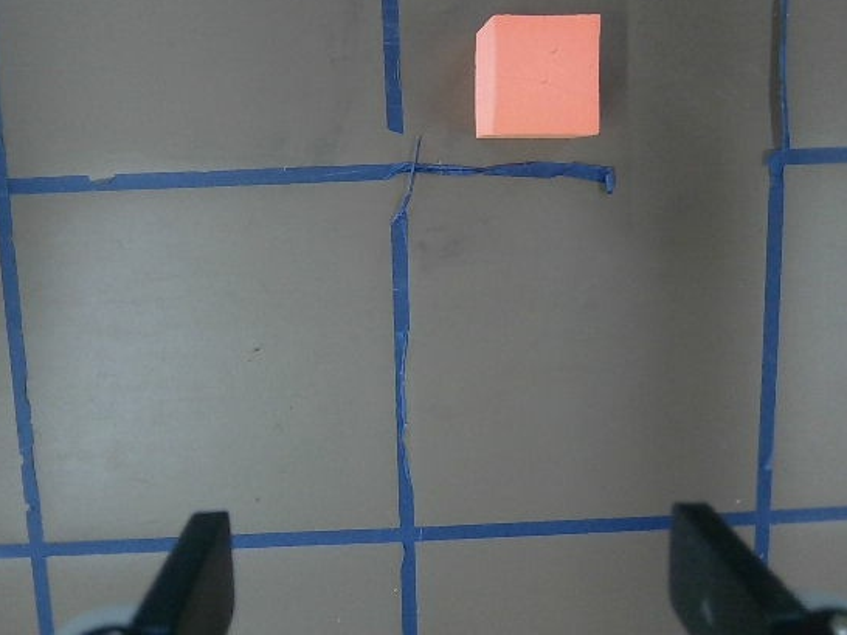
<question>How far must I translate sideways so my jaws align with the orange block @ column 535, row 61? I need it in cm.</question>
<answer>6.2 centimeters right</answer>
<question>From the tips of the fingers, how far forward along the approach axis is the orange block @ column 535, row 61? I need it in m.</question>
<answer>0.238 meters</answer>
